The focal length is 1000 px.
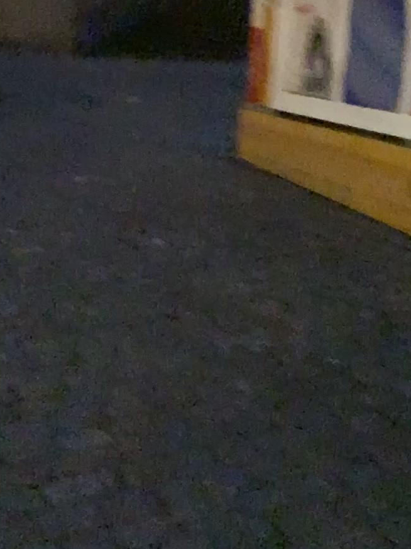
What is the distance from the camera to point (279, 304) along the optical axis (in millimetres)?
3912

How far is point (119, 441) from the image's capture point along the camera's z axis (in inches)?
112

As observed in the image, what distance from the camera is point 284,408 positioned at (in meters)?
3.04

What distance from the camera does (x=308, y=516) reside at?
8.13 ft

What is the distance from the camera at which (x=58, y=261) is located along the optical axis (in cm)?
443

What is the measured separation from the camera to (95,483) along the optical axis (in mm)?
2622

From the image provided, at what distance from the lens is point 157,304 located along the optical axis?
392 cm
